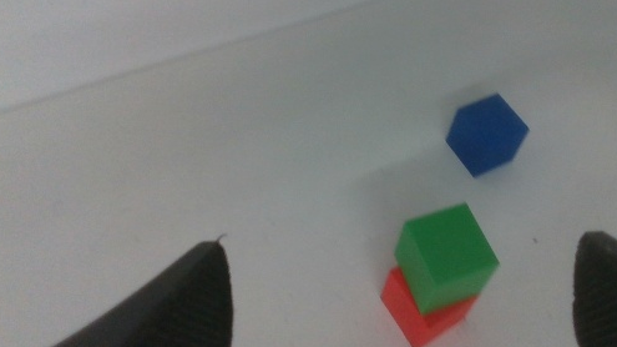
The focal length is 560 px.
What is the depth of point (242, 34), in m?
0.648
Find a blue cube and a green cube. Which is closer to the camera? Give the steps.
Blue cube: pixel (489, 130), depth ≈ 53.7 cm
Green cube: pixel (448, 261), depth ≈ 38.5 cm
Compare the depths: 38.5 < 53.7
Closer: green cube
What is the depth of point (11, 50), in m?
0.505
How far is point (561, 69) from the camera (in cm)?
68.5
